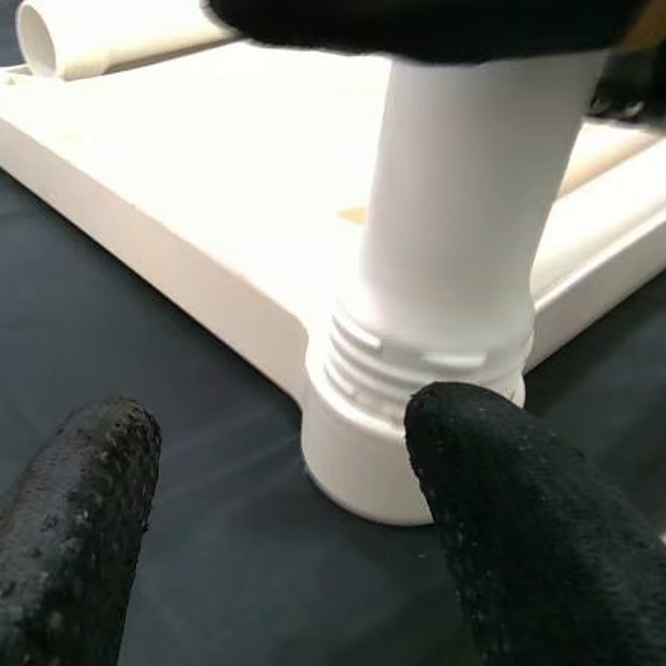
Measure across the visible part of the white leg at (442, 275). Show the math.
True size ≈ 4.1 cm
Edges: (359, 256), (530, 297)
Size in the image = sqrt((530 - 359)^2 + (297 - 256)^2) = 176 px
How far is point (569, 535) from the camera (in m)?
0.063
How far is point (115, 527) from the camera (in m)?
0.073
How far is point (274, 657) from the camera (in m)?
0.141
